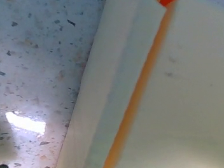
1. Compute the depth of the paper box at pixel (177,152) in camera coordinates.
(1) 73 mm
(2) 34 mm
(1) 73 mm
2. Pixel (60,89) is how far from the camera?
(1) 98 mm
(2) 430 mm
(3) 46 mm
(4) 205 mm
(1) 98 mm
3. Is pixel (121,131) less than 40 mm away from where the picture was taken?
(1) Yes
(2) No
(2) No
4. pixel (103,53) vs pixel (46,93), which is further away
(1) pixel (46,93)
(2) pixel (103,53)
(1) pixel (46,93)
